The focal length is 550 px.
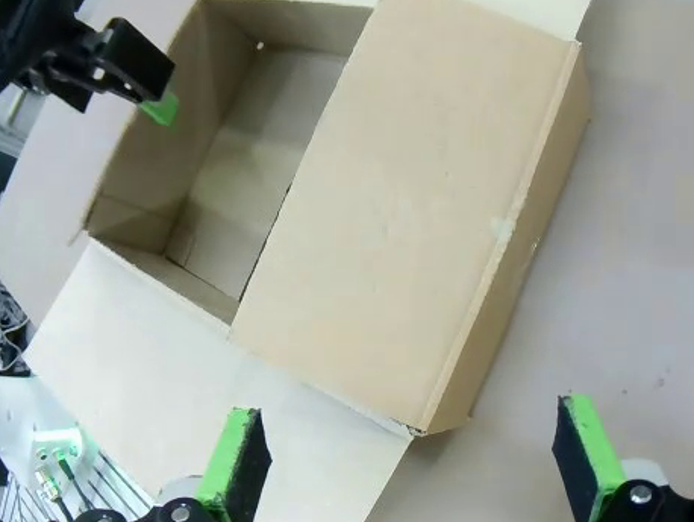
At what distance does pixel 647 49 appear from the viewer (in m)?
0.368

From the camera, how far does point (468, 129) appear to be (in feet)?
0.958

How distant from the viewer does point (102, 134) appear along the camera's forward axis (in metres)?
0.663

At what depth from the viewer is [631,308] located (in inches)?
13.44

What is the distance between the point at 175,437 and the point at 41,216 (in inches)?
19.85

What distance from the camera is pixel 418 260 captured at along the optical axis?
29.1cm

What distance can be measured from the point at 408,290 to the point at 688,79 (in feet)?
0.930

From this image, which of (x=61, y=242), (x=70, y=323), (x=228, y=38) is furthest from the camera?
(x=61, y=242)

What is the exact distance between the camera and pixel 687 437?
0.999ft

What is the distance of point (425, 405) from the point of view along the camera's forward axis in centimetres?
28.4

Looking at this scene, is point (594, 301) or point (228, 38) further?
point (228, 38)

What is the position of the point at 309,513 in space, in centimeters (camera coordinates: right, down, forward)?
(-2.3, 14.5, 29.4)

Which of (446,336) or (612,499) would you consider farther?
(446,336)

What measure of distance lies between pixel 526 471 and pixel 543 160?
21.3cm

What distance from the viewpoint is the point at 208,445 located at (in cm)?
33.7

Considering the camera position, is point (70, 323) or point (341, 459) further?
point (70, 323)

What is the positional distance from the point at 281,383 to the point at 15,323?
2.088 m

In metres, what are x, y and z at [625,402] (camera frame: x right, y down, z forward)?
(0.187, 0.097, 0.330)

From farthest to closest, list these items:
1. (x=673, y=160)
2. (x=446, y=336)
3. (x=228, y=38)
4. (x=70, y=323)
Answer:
1. (x=228, y=38)
2. (x=70, y=323)
3. (x=673, y=160)
4. (x=446, y=336)

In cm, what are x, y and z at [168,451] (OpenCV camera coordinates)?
(-12.2, 12.8, 34.4)

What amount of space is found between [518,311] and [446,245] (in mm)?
121

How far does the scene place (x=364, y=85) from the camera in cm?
30.5

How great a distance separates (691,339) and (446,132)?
8.59 inches
